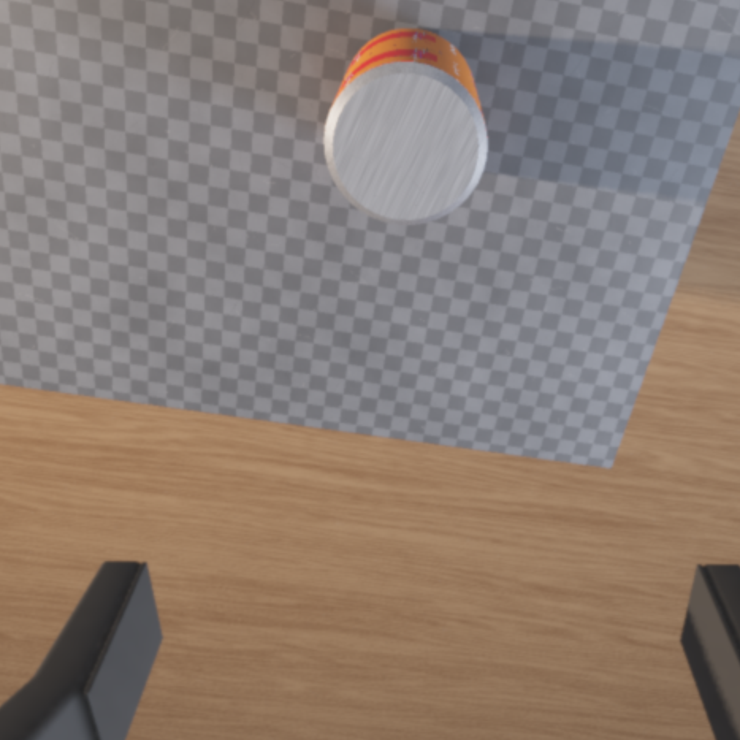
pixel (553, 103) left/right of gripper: right
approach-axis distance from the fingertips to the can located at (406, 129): 9.8 inches
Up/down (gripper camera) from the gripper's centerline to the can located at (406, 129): up
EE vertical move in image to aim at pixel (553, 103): up
